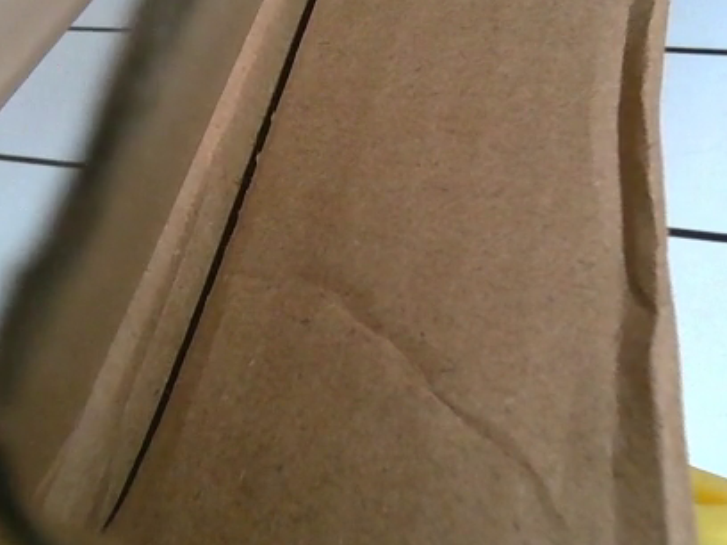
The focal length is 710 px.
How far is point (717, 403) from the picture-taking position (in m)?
0.209

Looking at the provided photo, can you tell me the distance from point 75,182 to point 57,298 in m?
0.068

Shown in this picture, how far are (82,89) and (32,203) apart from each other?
0.078 meters

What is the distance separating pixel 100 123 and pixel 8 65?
0.333 feet

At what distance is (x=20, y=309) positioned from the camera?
28.8cm

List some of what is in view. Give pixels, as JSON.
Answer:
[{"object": "cardboard", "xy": [433, 255]}]

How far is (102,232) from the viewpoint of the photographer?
299 mm

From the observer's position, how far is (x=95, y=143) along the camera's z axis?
1.114 ft

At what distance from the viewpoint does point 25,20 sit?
418mm

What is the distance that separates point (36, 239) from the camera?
1.020 feet

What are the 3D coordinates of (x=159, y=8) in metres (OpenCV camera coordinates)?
(-0.115, -0.149, 0.395)

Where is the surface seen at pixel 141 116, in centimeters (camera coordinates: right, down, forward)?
(-10.6, -7.5, 33.9)

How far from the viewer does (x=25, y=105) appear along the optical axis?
1.228 feet

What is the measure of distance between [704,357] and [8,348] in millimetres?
250

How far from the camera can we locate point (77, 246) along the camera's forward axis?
0.299 metres
